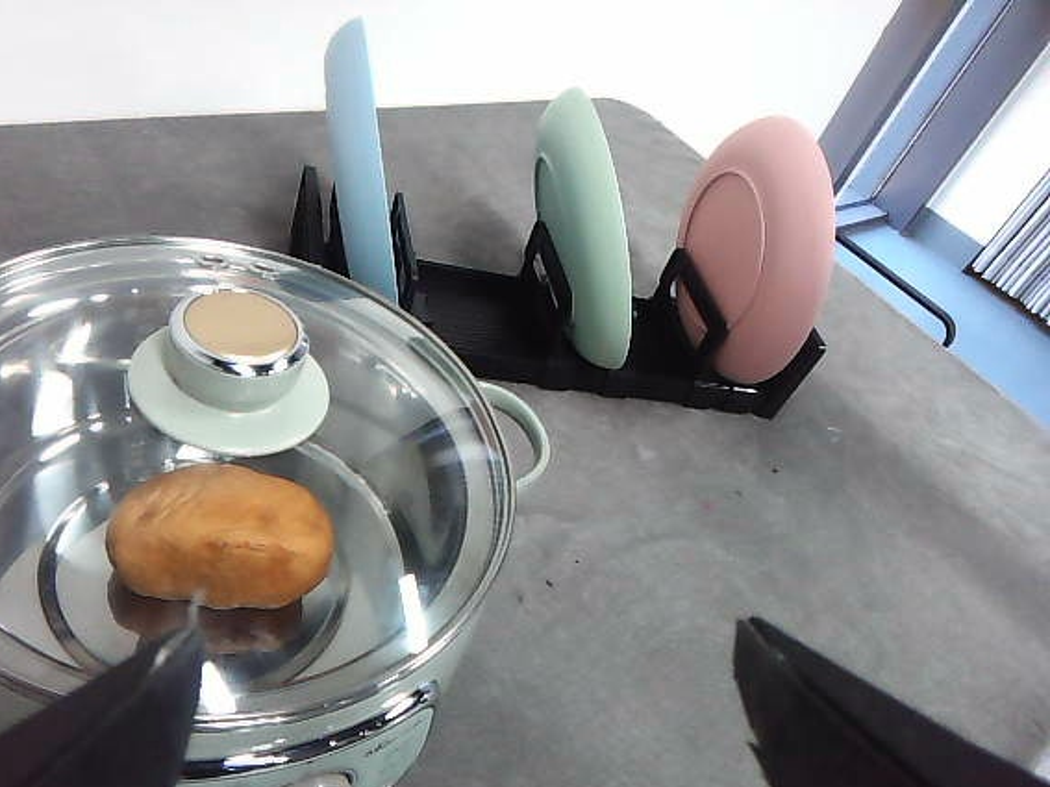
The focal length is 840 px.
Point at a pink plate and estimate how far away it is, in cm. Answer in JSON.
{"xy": [758, 250], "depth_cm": 59.4}
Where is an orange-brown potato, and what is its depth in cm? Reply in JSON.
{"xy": [219, 537], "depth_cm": 35.1}
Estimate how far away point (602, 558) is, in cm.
54.3
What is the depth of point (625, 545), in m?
0.56
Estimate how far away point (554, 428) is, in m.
0.62
